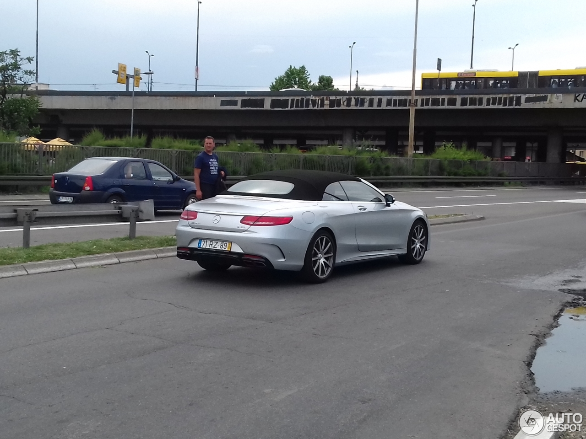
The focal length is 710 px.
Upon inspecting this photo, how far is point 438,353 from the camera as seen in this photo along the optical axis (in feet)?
20.4

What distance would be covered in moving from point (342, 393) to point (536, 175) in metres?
49.4

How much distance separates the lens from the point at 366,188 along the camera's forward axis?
1054cm

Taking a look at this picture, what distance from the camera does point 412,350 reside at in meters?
6.29

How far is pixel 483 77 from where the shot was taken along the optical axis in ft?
171

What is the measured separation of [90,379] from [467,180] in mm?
40799

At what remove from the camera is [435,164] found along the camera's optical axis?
4403 centimetres

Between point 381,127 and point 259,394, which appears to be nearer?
point 259,394

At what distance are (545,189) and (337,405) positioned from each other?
4238cm

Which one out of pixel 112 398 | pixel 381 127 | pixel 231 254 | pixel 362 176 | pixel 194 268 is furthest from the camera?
pixel 381 127

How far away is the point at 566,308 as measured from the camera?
8469mm

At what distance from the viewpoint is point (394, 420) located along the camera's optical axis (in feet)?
15.1

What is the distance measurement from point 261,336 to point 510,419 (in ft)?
8.16

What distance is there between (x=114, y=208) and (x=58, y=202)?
533 cm

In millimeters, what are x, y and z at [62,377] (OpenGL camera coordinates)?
(-1675, -1150, -5160)

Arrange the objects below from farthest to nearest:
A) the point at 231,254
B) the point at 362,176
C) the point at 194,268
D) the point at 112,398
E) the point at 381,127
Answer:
1. the point at 381,127
2. the point at 362,176
3. the point at 194,268
4. the point at 231,254
5. the point at 112,398

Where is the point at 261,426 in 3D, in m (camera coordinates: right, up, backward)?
(-0.20, -1.27, -4.38)

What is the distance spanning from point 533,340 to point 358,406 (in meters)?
2.75

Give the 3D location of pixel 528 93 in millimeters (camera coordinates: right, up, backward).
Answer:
(15754, 8405, -47594)

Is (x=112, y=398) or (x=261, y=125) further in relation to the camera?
(x=261, y=125)

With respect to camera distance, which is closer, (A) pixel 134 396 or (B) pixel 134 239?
(A) pixel 134 396

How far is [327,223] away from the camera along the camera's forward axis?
9.14 metres

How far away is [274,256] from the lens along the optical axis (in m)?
8.53
